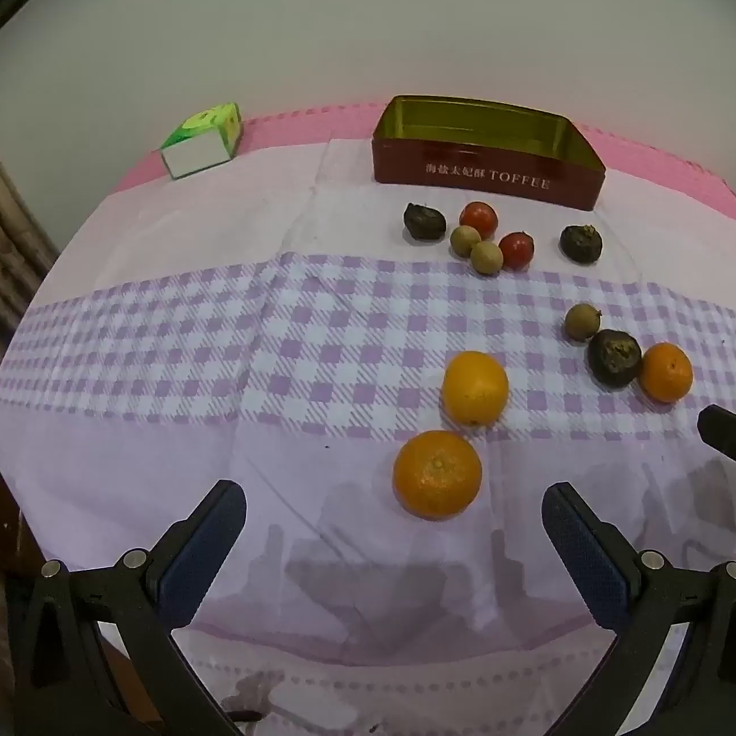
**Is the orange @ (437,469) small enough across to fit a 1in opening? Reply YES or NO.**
NO.

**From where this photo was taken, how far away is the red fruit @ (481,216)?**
Roughly 24.2cm.

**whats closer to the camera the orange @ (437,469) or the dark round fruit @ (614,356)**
The orange.

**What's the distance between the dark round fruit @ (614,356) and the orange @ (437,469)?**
Roughly 13.3cm.

